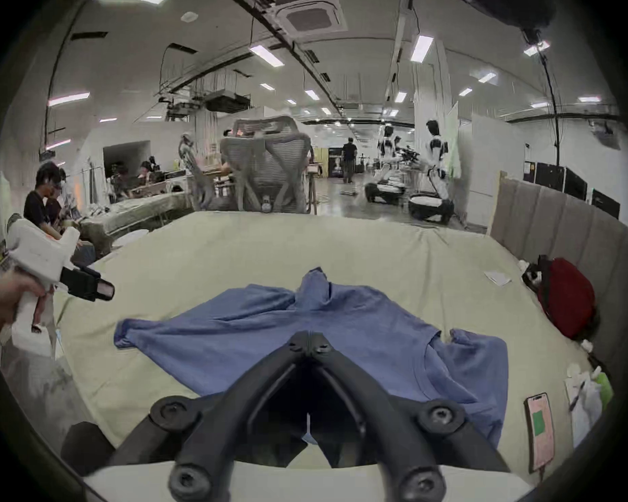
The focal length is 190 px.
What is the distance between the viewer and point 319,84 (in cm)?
505.3

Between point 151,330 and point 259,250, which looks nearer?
point 151,330

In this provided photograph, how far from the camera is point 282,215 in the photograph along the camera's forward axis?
1061mm

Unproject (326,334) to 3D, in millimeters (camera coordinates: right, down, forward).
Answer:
(22, 154, 333)

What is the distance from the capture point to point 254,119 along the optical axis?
31.90 inches

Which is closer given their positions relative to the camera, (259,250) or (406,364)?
(406,364)

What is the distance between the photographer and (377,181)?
11.378 feet

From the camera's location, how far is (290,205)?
1.229 m

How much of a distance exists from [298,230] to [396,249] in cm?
42.6

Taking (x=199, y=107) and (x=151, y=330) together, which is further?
(x=199, y=107)

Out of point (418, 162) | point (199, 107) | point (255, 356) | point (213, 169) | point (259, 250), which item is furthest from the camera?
point (199, 107)

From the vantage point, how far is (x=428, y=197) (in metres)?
2.538

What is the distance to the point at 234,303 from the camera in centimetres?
40.5

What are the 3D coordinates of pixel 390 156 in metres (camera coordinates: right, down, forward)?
(1.399, -1.723, 3.075)

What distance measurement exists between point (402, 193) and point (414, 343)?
3.684 m

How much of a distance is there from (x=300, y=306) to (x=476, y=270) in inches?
23.38

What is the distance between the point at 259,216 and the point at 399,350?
0.975 metres

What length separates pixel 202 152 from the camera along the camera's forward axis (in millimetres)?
5923

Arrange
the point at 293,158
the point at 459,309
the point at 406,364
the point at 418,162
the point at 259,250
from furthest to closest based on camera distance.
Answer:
the point at 418,162 > the point at 293,158 > the point at 259,250 > the point at 459,309 > the point at 406,364

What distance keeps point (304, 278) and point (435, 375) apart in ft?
1.114

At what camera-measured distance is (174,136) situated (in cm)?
490.9

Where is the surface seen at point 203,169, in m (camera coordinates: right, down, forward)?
(-1.407, -1.034, 2.062)

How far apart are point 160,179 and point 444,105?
271.65 inches
